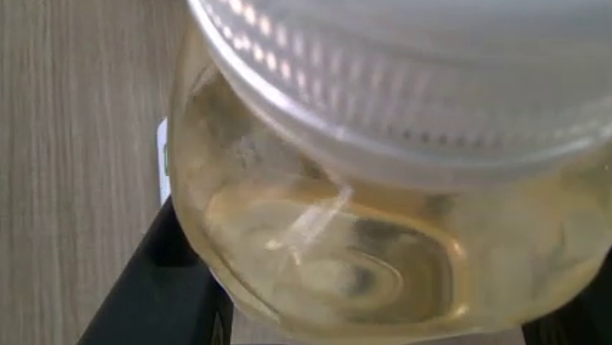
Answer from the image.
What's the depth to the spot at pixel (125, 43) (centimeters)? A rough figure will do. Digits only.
27
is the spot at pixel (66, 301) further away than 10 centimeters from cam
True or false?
True.
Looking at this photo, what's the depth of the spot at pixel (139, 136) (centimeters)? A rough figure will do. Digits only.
26
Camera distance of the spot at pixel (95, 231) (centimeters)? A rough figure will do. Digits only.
24
